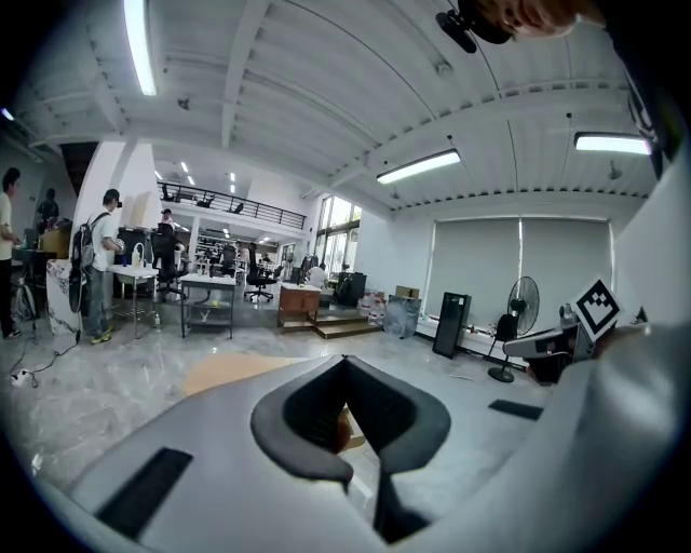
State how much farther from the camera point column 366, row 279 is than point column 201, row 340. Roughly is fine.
10 ft
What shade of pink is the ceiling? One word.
White
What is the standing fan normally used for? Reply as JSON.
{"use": "moving air to cool people or a room"}
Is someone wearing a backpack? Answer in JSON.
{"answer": "yes"}
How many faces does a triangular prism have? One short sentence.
A triangular prism has five faces.
